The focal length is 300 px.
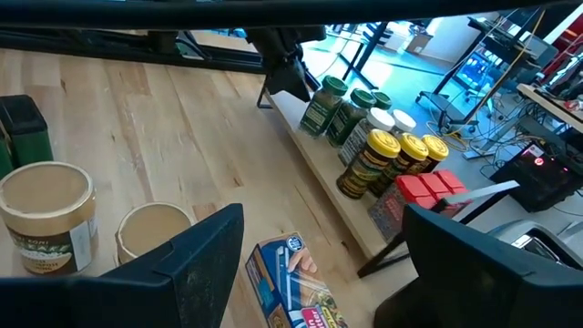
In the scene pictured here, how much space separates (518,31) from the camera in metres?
2.89

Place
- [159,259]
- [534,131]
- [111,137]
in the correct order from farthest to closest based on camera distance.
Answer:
[534,131], [111,137], [159,259]

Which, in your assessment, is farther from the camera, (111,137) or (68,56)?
(68,56)

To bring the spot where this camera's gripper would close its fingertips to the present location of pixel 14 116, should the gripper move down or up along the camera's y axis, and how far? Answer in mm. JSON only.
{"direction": "up", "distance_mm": 69}

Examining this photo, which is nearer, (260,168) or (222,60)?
(260,168)

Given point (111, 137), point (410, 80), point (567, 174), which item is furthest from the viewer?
point (410, 80)

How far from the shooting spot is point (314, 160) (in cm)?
50.6

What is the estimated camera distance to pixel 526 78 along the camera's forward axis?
2.90m

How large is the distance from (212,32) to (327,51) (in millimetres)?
2992

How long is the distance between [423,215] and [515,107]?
3828mm

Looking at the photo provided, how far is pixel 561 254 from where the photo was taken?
371mm

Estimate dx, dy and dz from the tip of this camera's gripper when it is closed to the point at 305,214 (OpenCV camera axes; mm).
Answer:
(3, 59, 362)

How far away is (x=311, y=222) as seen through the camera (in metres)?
0.47

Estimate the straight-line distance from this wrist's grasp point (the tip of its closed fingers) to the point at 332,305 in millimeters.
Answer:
243

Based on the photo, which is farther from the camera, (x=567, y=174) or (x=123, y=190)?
(x=567, y=174)

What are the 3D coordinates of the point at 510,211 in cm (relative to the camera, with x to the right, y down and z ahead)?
(179.6, 38.7, 246.8)

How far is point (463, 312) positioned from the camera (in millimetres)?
74

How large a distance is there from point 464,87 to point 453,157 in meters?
1.33

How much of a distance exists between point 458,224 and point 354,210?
0.38 meters

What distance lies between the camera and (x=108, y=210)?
0.35 metres

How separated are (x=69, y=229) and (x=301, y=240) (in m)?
0.23

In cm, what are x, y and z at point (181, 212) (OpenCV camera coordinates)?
(-10.2, 4.1, 26.0)

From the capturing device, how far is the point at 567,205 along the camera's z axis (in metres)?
2.90

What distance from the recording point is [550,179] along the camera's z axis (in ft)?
8.00

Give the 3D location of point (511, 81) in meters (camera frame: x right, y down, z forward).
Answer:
(2.189, -0.863, 2.994)

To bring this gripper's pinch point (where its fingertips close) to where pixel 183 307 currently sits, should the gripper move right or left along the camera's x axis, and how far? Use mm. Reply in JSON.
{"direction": "left", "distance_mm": 35}

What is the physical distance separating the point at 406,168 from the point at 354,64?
3.32 metres
